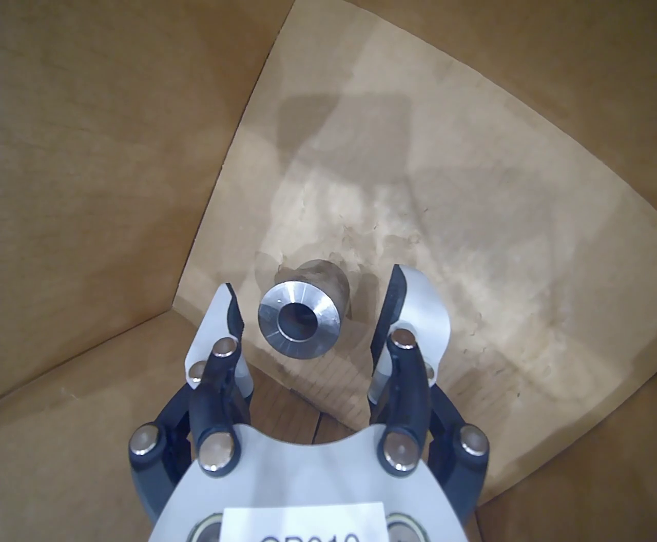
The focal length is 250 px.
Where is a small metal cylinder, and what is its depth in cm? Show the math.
Position in the image: (302, 313)
Edge pixels: (264, 294), (343, 320)
Apparent span = √((343 − 264)² + (320 − 294)²) = 83 px
Actual span ≈ 3.7 cm
Depth = focal length × actual span ÷ apparent span = 250 × 3.7 ÷ 83 = 11.1 cm
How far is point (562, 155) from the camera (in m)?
0.11
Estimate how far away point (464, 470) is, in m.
0.06
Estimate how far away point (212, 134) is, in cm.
13.5
